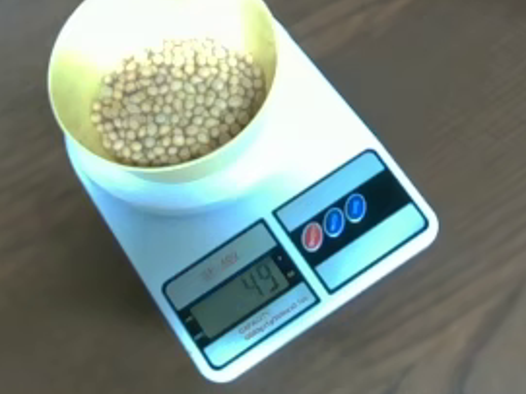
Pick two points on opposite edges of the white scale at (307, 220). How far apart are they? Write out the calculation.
Physical span ~ 15.1 cm
Opposite edges: (136, 270), (364, 122)
Span in the image = sqrt((364 - 136)**2 + (270 - 122)**2) = 272 px
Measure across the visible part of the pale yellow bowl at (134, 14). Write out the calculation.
Physical span ~ 11.7 cm
Opposite edges: (49, 73), (274, 73)
Span in the image = 274 - 49 = 225 px
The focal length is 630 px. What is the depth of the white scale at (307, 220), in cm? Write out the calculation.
Depth = focal length * physical span / span in the image = 630 * 15.1 / 272 = 35.0 cm
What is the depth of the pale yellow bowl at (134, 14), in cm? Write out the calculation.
Depth = focal length * physical span / span in the image = 630 * 11.7 / 225 = 32.8 cm
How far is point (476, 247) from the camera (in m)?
0.348
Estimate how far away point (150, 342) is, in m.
0.352
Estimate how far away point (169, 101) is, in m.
0.342
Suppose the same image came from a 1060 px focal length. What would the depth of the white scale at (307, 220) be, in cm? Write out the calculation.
Depth = focal length * physical span / span in the image = 1060 * 15.1 / 272 = 58.8 cm
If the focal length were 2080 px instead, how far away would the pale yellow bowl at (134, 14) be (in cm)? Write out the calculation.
Depth = focal length * physical span / span in the image = 2080 * 11.7 / 225 = 108.2 cm
